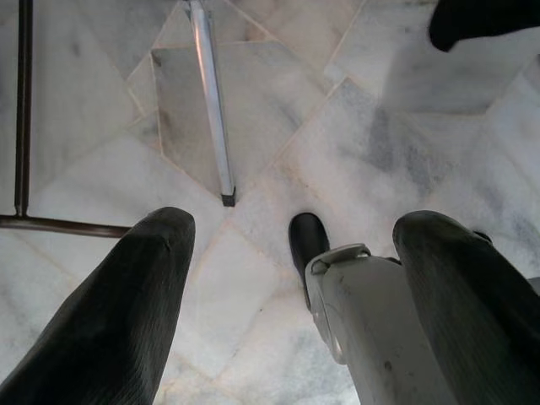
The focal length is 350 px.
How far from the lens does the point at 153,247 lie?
0.073m

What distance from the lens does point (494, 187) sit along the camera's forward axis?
636 mm

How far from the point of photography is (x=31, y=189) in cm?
64.9

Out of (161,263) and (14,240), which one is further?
(14,240)

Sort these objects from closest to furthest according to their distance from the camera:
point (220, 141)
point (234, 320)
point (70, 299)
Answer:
point (70, 299) → point (220, 141) → point (234, 320)

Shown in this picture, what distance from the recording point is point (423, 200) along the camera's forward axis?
0.639m

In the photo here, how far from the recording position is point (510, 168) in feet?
2.087

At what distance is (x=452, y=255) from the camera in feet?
0.245

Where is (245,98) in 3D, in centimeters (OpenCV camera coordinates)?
(-5.3, -20.0, 65.1)

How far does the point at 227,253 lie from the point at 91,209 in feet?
0.890

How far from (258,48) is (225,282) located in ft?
1.466

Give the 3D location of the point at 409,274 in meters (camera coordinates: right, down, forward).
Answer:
(0.039, 0.020, 0.097)

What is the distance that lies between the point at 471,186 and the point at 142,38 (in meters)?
0.683

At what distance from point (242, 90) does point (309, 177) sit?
0.208 meters

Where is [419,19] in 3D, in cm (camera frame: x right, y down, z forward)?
(28.0, -35.1, 65.0)

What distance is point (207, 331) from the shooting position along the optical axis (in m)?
0.637

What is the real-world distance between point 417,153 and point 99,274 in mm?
660

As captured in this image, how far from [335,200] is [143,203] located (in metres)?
0.361

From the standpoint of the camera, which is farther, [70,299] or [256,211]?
[256,211]

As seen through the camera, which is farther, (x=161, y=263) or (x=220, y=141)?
(x=220, y=141)

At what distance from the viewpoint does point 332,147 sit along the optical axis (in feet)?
2.116

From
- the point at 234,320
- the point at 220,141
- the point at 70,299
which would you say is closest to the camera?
the point at 70,299

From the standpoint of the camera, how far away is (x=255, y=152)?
2.120ft
